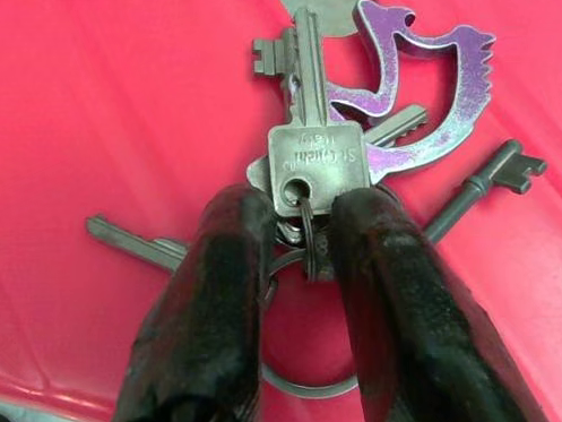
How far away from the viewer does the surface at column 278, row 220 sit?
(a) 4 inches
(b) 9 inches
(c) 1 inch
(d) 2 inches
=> a
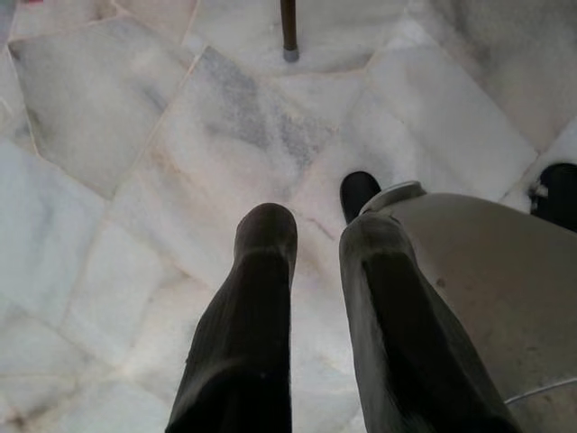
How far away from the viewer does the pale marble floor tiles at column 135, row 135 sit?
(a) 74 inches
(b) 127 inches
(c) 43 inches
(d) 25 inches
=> d
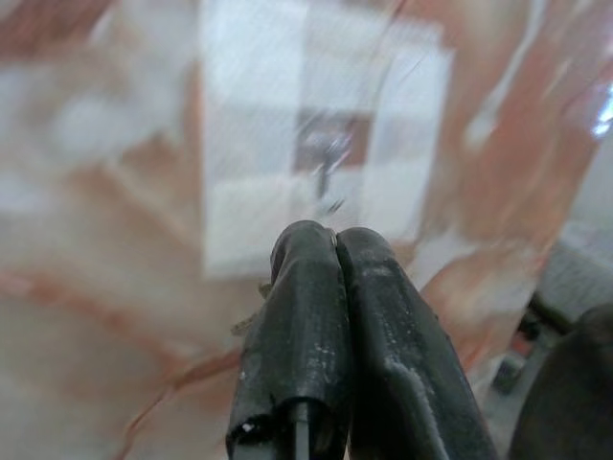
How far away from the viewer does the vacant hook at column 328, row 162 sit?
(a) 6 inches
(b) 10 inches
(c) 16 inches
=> a
